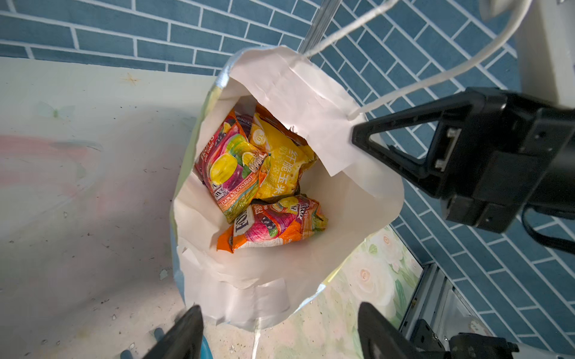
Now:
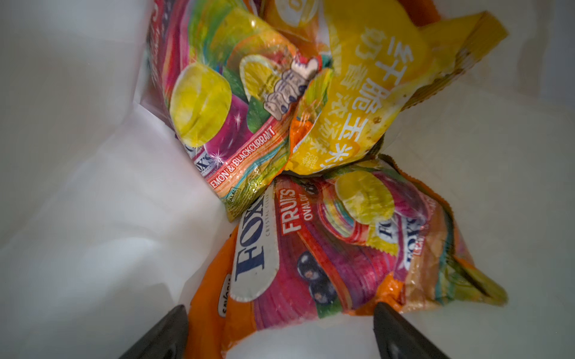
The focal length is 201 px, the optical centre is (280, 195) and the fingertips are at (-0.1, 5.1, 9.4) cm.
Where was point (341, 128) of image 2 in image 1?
[278, 177]
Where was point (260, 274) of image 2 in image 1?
[246, 227]
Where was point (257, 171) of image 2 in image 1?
[243, 197]
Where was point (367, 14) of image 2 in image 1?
[281, 142]
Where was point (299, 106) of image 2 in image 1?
[261, 167]
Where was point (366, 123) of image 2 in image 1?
[288, 176]
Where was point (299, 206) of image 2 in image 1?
[262, 206]
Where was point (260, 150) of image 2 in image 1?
[246, 186]
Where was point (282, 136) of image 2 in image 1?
[255, 179]
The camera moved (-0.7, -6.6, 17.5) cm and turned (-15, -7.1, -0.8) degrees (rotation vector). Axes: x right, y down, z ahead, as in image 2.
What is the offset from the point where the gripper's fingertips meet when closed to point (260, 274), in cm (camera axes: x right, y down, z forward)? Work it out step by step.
In image 1: (246, 227)
Lens distortion: small
Corrected for the turn = (246, 227) rotated by (15, 7.1, 0.8) degrees = (271, 174)
Parallax in y = 174 - 274 = -100 px
Pixels from centre = 174 - 195 = -21 px
Depth = (focal length × move down - pixels from centre × move ahead) / parallax = (201 × (-6.6) - (-21) × 17.5) / (-100) = (-1326.6 - (-367.5)) / (-100) = -959.1 / (-100) = 9.6 cm
Right of the camera ≈ -0.9 cm
Down from the camera ≈ 3.5 cm
Offset = (right, down, depth) - fingertips = (-0.9, 3.5, 9.6) - (-0.1, 5.1, 9.4) = (-0.8, -1.6, 0.2) cm
Is that point where the fingertips would close? maybe
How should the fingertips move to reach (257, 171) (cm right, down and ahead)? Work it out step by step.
In image 1: (243, 197)
Lens distortion: small, but non-square pixels can throw off triangulation
Estimated depth ≈ 13.2 cm
Right of the camera = (x - centre x) × depth / focal length = (257 - 280) × 13.2 / 201 = -1.5 cm
Down from the camera = (y - centre y) × depth / focal length = (171 - 195) × 13.2 / 201 = -1.6 cm
Offset = (right, down, depth) - fingertips = (-1.5, -1.6, 13.2) - (-0.1, 5.1, 9.4) = (-1.4, -6.7, 3.8) cm
Is that point where the fingertips would close? no
